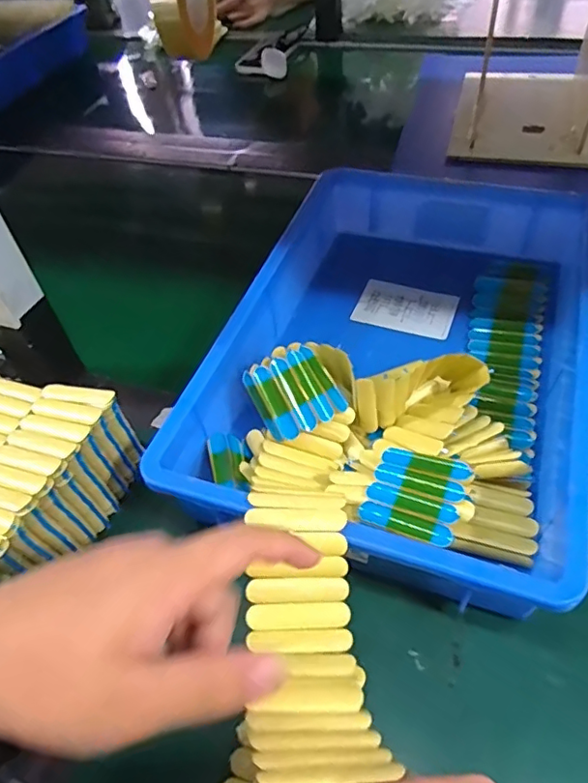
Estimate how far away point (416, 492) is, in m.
0.378
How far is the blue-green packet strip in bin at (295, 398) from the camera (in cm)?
44.4
